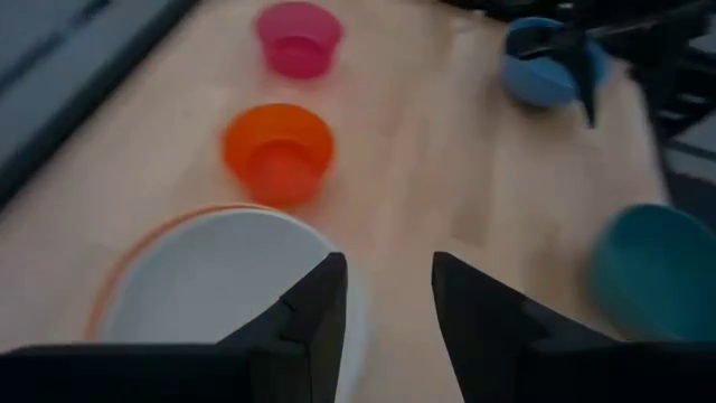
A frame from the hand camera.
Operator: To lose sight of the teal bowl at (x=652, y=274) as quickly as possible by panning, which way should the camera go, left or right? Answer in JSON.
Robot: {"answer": "left"}
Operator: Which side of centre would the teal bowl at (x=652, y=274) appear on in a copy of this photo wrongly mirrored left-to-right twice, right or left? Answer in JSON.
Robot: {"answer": "right"}
